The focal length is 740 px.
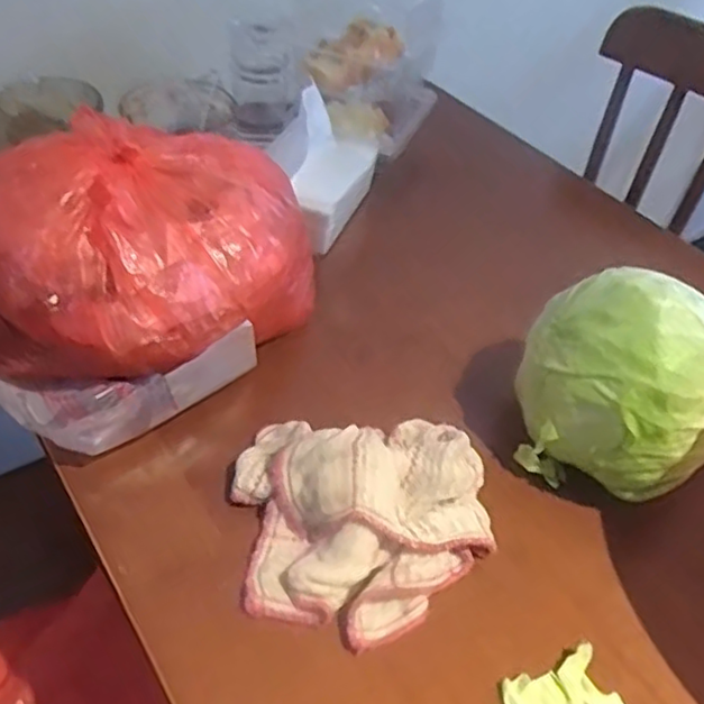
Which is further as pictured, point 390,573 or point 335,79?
point 335,79

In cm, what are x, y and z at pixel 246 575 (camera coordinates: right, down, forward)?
(-6.0, 12.6, 41.4)

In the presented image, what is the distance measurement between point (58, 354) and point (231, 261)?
122 mm

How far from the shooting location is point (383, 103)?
676 mm

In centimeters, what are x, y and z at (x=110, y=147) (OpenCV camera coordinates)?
(-15.0, -12.7, 44.7)

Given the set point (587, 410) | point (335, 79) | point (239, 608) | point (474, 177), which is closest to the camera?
point (239, 608)

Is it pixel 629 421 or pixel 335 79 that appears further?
pixel 335 79

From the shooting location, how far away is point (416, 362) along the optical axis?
1.948 ft

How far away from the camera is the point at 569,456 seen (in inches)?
18.10

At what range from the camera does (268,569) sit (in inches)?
16.40

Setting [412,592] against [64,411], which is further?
[64,411]

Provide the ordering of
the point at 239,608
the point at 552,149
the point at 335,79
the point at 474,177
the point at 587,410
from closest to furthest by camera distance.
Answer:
the point at 239,608 < the point at 587,410 < the point at 335,79 < the point at 474,177 < the point at 552,149

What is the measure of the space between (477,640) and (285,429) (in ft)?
0.55

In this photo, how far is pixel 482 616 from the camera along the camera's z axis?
41.0 cm

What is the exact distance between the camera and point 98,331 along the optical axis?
16.96 inches

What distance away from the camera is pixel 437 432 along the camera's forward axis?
1.524 feet

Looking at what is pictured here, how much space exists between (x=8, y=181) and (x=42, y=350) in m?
0.11

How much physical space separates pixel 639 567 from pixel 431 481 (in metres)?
0.18

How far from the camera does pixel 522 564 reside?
1.416 feet

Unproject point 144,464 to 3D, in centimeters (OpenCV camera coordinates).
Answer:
(-13.7, 7.4, 47.9)

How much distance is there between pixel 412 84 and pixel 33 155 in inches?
16.68

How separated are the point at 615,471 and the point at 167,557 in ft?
0.88

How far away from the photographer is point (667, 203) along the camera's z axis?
2.808 feet
